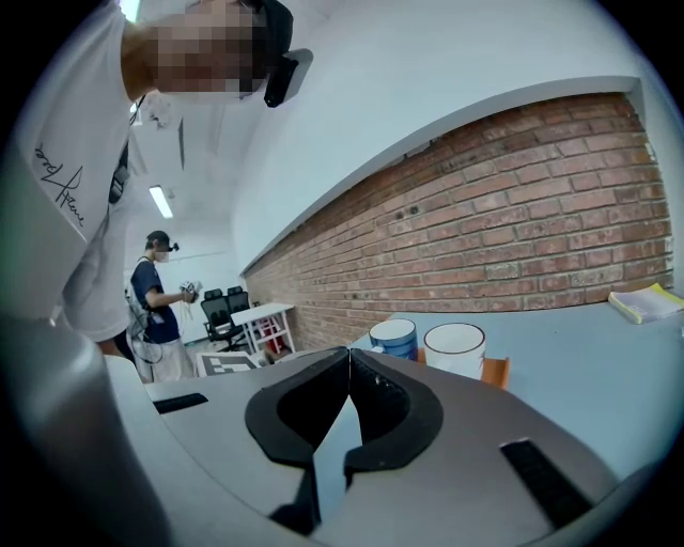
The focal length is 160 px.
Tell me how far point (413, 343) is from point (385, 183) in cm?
68.6

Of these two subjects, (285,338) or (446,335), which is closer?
(446,335)

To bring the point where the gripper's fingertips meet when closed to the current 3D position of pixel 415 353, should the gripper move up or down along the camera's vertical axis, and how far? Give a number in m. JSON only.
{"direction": "down", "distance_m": 0.073}

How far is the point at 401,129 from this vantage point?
0.434 metres

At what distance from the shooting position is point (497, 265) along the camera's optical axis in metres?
0.429

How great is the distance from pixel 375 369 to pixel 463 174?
663mm

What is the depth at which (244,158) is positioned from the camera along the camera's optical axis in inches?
77.87

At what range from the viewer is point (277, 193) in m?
1.183

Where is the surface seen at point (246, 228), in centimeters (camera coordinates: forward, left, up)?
(215.3, 154.6, 65.7)

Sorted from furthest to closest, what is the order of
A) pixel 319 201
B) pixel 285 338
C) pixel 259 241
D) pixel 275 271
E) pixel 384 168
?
pixel 285 338 > pixel 275 271 > pixel 259 241 > pixel 319 201 > pixel 384 168

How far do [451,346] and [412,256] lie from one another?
52.4cm

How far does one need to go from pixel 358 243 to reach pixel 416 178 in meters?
0.421

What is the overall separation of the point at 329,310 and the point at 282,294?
0.929 metres

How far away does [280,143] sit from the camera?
1045mm

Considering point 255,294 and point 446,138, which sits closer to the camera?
point 446,138

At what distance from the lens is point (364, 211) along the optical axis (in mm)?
785

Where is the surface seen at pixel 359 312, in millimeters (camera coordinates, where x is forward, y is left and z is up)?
(944, -64, -245)

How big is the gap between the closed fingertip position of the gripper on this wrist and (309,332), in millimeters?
1550

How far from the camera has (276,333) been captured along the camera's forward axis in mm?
1473

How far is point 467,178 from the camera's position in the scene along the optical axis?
44.0cm

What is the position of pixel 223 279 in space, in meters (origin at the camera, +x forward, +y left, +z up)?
(3.431, 3.111, -0.195)

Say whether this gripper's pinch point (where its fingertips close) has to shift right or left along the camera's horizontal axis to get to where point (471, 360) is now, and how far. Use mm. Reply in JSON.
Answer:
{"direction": "right", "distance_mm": 143}

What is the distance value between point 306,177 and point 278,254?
3.478 ft

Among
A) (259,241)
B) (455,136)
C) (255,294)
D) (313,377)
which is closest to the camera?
(313,377)

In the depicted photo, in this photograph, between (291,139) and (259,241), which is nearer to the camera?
(291,139)

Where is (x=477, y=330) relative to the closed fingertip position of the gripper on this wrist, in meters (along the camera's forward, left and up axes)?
(0.066, -0.175, -0.025)

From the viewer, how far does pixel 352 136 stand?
0.579 meters
